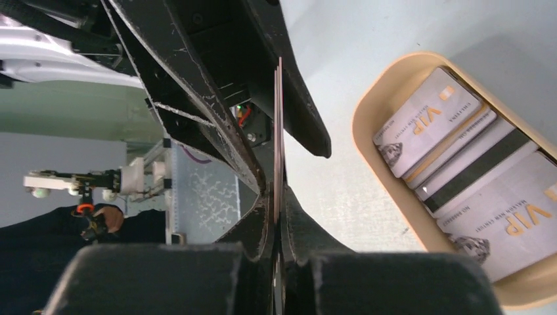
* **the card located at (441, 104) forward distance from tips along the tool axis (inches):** 4
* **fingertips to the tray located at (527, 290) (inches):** 7
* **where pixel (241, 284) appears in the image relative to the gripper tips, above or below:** below
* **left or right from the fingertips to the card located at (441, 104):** right
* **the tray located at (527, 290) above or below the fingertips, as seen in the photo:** below
